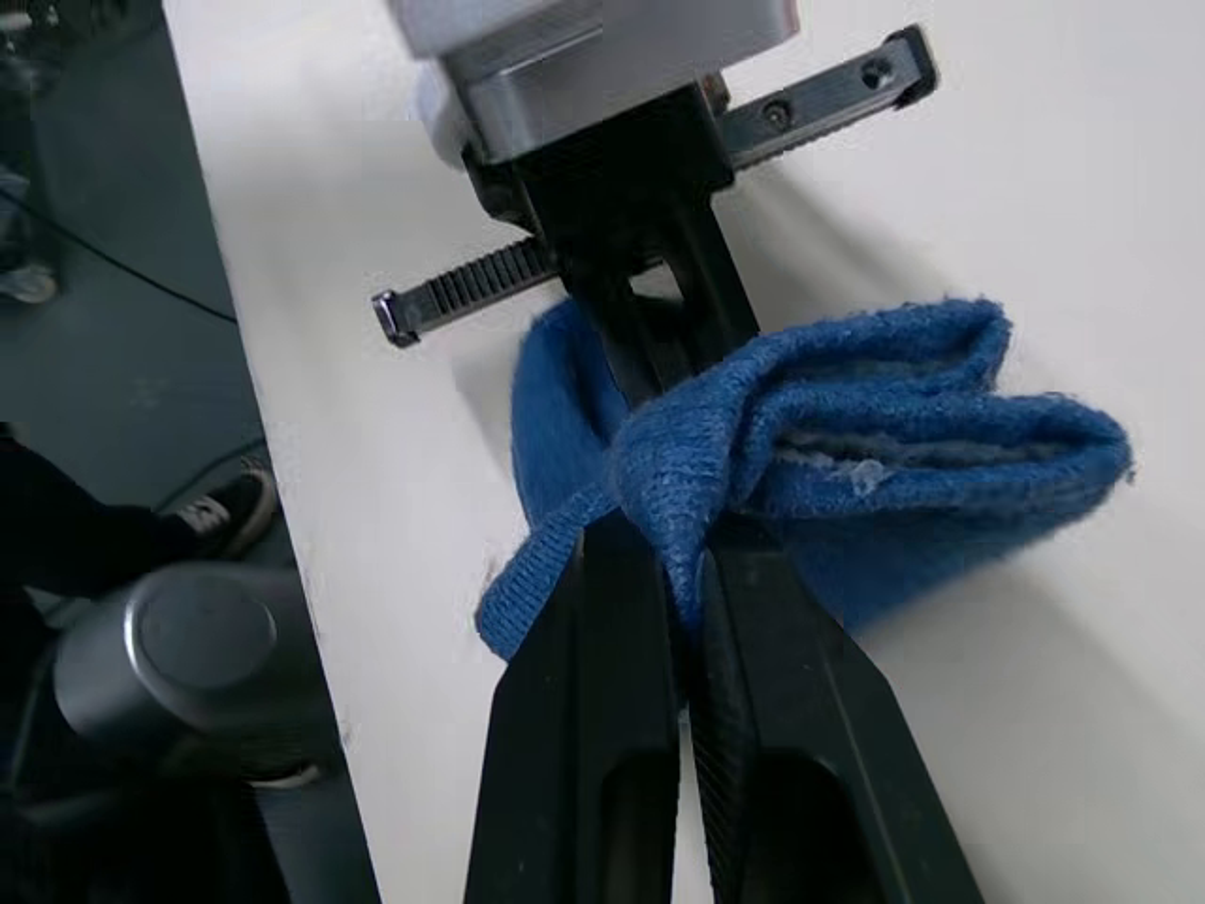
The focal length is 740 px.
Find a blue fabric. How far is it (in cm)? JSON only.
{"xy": [859, 432], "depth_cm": 9.7}
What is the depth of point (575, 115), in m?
0.102
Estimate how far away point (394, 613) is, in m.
0.177
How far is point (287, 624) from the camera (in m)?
0.336
